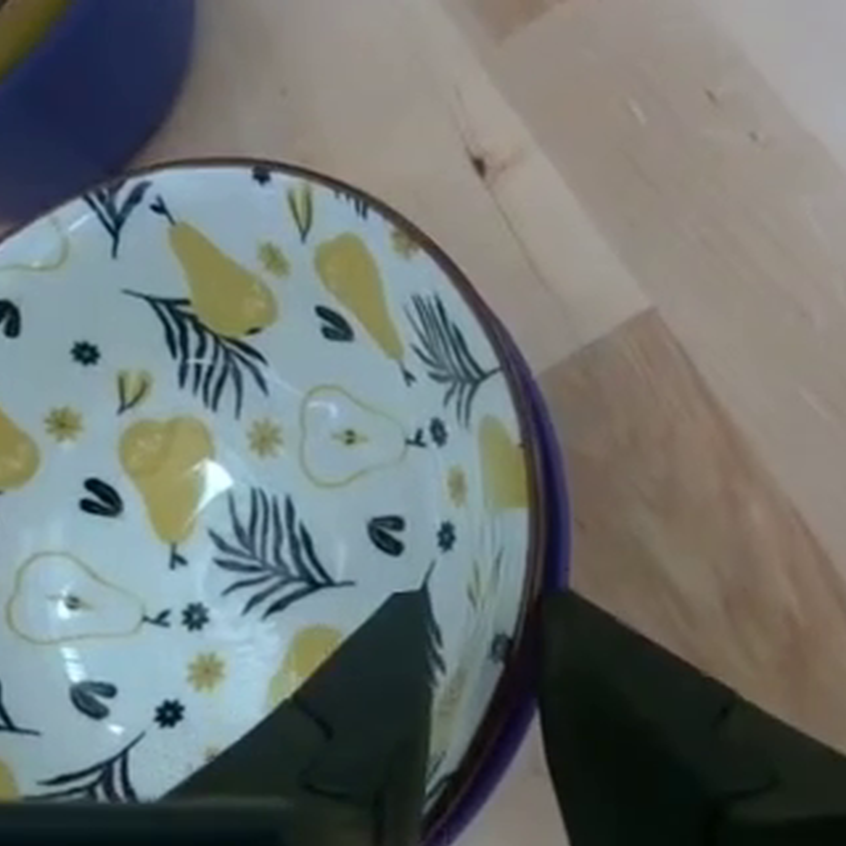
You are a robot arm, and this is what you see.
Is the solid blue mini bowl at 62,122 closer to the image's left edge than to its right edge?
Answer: yes
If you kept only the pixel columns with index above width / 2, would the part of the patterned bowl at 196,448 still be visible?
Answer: no
